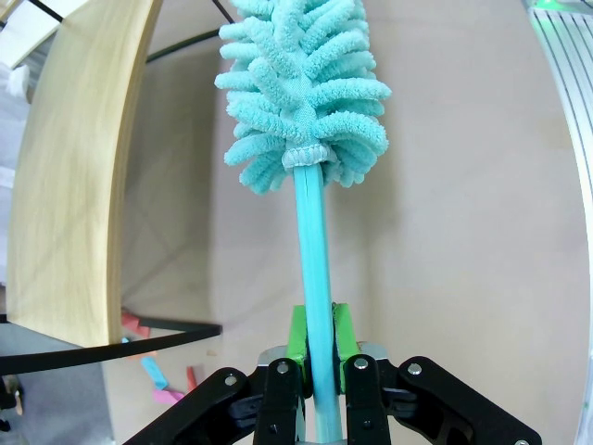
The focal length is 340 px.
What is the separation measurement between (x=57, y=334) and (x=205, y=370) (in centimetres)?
17.7

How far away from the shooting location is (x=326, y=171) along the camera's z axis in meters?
0.121

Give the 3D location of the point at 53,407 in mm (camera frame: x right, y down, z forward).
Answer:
(-1420, 1023, 1340)

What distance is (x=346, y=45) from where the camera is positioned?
108 millimetres

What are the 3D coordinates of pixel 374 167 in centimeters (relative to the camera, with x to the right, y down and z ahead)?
(7.3, -6.1, 32.7)

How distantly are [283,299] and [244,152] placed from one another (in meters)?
0.238

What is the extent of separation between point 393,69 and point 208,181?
0.813 feet

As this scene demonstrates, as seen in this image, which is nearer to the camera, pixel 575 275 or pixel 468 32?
pixel 575 275

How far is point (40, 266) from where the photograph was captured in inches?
9.43

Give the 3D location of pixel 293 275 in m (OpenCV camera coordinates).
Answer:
(-0.008, 0.047, 0.335)

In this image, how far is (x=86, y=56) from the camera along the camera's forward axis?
268 mm

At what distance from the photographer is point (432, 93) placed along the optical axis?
31.9 centimetres

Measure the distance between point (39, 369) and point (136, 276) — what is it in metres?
0.270

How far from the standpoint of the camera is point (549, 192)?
0.884 ft

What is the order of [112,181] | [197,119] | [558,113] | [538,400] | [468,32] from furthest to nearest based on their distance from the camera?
1. [197,119]
2. [468,32]
3. [558,113]
4. [538,400]
5. [112,181]

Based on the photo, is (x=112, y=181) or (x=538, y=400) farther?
(x=538, y=400)

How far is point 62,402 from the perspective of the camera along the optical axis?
4.289ft

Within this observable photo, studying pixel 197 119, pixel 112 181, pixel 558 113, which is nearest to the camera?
pixel 112 181

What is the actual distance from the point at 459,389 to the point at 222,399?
7.2cm

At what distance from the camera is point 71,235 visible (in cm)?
22.7

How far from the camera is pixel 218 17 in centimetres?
42.8

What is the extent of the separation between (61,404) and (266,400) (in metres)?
1.999

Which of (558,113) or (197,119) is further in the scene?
(197,119)
